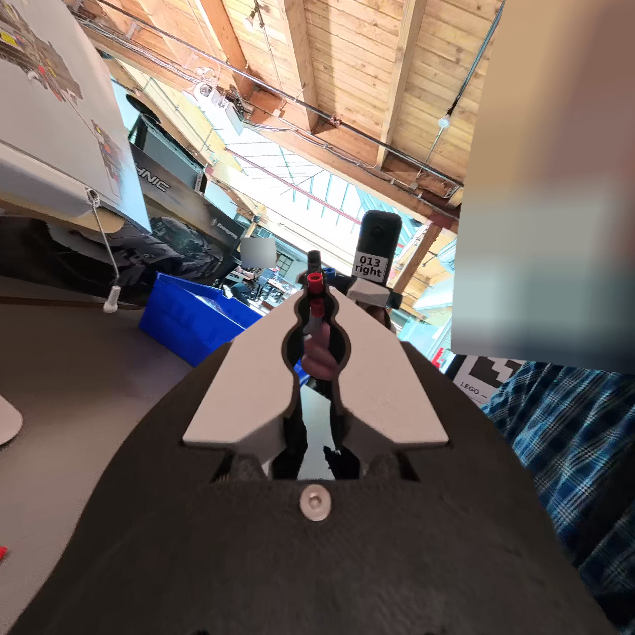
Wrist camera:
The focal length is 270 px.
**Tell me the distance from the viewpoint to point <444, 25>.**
I'd estimate 7 feet.

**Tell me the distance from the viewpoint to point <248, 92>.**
I'd estimate 14 feet.

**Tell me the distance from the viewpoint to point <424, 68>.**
I'd estimate 9 feet.

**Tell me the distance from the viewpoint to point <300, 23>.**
I'd estimate 9 feet.

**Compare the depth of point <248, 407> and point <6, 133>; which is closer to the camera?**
Point <248, 407> is in front.

